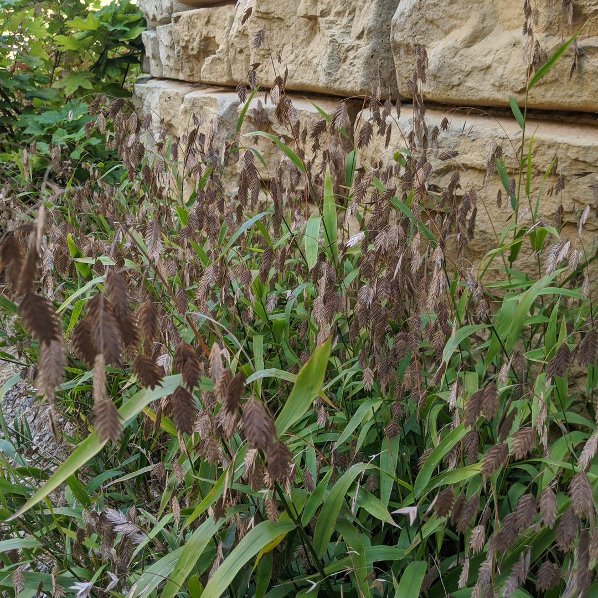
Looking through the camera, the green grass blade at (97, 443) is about sixty centimetres away.
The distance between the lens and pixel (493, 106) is eighty-four centimetres.
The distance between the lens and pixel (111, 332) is fifty-three centimetres.
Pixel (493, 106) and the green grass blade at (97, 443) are fifty-one centimetres apart.
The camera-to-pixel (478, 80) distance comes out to eighty-three centimetres.
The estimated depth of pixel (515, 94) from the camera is eighty-two centimetres.
